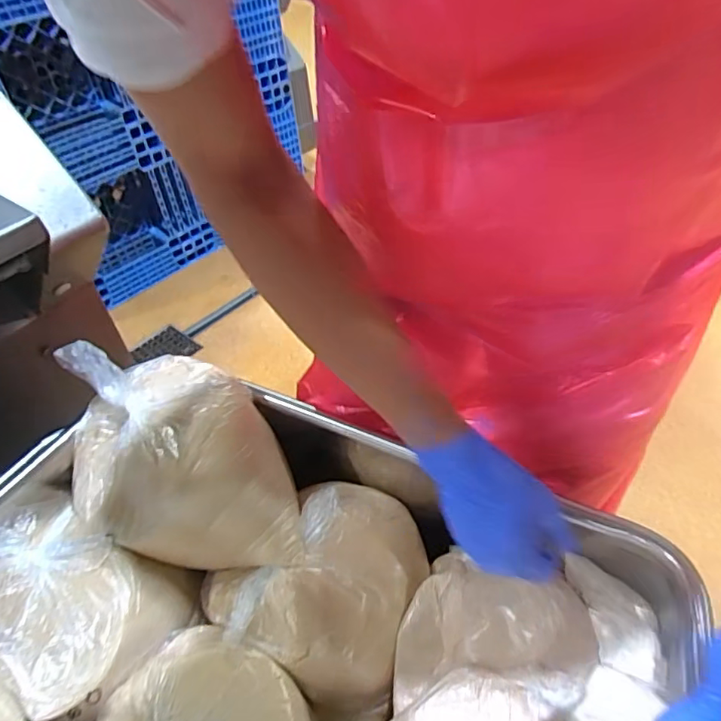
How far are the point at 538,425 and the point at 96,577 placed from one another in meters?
0.49

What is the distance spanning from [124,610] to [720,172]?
636mm

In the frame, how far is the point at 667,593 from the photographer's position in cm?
49.9

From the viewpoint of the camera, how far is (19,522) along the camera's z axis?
0.61 m

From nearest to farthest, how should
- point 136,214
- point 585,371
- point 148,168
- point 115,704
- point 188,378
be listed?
1. point 585,371
2. point 115,704
3. point 188,378
4. point 148,168
5. point 136,214

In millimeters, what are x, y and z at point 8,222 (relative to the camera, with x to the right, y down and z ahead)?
(-345, -136, 533)

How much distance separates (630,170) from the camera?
30.4 cm

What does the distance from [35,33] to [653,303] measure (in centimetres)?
204.8

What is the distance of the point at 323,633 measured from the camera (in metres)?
0.54

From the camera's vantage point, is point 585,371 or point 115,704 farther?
point 115,704

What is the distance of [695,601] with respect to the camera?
43.9 cm

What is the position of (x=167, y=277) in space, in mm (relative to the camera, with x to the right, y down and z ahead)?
(-797, -345, 2248)

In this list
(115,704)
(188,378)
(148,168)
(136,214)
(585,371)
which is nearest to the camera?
(585,371)

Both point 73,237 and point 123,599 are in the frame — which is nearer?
point 123,599

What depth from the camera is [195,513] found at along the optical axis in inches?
22.97

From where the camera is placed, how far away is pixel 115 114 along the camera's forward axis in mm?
1924

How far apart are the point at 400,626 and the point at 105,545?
1.094 feet

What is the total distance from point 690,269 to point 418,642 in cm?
43.3

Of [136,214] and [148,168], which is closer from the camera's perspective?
[148,168]

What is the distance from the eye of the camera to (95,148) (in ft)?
6.26

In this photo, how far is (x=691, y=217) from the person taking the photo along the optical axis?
358mm

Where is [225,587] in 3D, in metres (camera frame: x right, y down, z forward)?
(-0.147, 0.247, 0.590)

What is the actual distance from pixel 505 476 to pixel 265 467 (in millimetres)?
291
